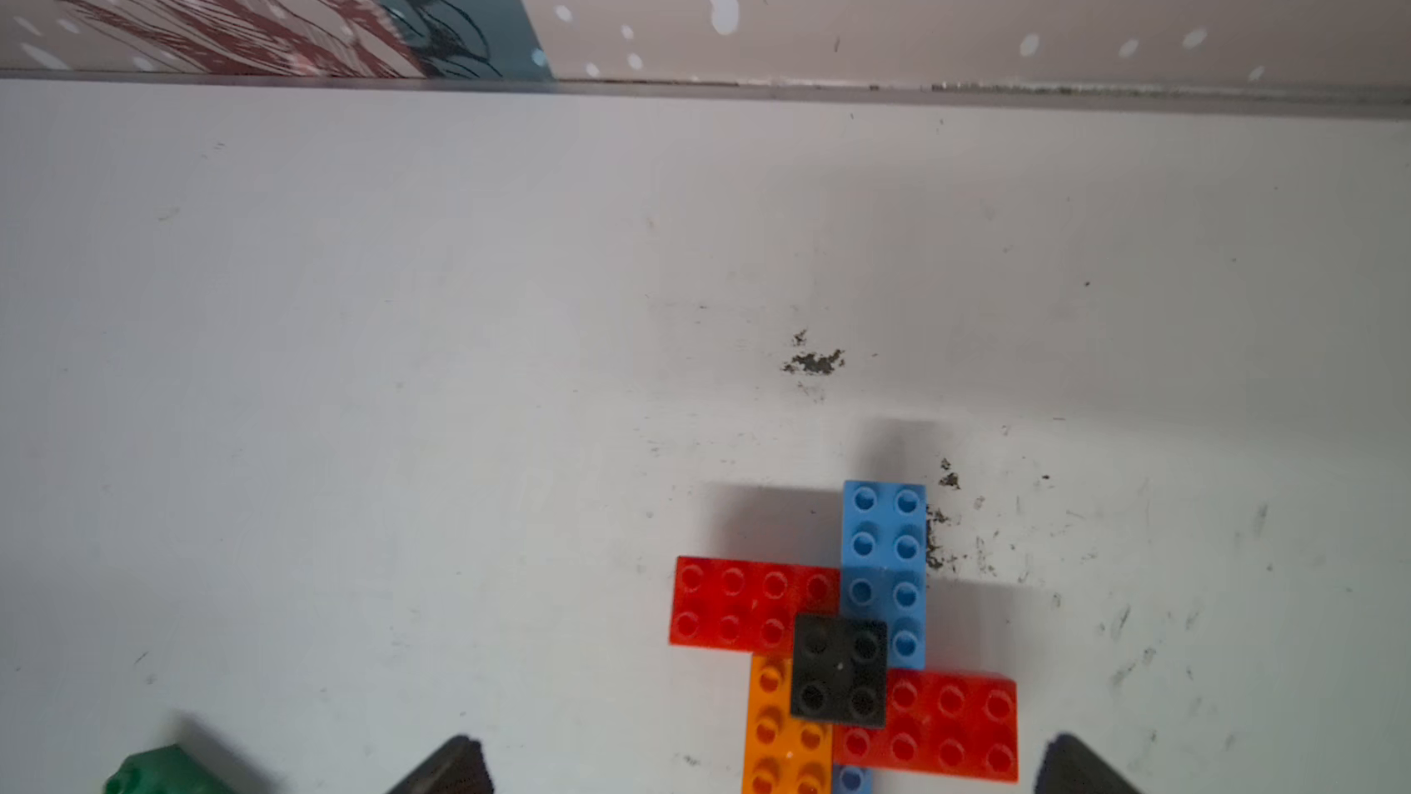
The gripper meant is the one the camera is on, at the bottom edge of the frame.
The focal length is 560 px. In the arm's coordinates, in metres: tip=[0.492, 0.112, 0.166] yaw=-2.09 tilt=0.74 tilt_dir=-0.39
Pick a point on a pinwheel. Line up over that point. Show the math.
Pinwheel: pixel (850, 736)
Where the gripper would land: (796, 691)
Offset right in the image ≈ 0.017 m
Offset up in the image ≈ -0.016 m
Image right, in the arm's axes = (cos(yaw), sin(yaw)) = (cos(-2.09), sin(-2.09)) = (-0.496, -0.868)
Image up, in the arm's axes = (-sin(yaw), cos(yaw)) = (0.868, -0.496)
Move = offset right × image right + offset up × image up = 0.017 × (-0.496, -0.868) + (-0.016) × (0.868, -0.496) = (-0.022, -0.007) m
Goal = tip + move = (0.492, 0.112) + (-0.022, -0.007) = (0.470, 0.105) m
Length of the move = √((-0.022)² + (-0.007)²) = 0.023 m
Lined up to begin with (within 0.02 m)? 0.023 ≥ 0.02, so no
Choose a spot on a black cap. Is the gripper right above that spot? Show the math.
Black cap: pixel (840, 671)
Where the gripper would land: (796, 691)
Offset right in the image ≈ 0.014 m
Offset up in the image ≈ 0.006 m
Image right, in the arm's axes = (cos(yaw), sin(yaw)) = (cos(-2.09), sin(-2.09)) = (-0.496, -0.868)
Image up, in the arm's axes = (-sin(yaw), cos(yaw)) = (0.868, -0.496)
Move = offset right × image right + offset up × image up = 0.014 × (-0.496, -0.868) + 0.006 × (0.868, -0.496) = (-0.002, -0.015) m
Goal = tip + move = (0.492, 0.112) + (-0.002, -0.015) = (0.490, 0.097) m
Length of the move = √((-0.002)² + (-0.015)²) = 0.015 m
Lined up (within 0.02 m)? 0.015 < 0.02, so yes
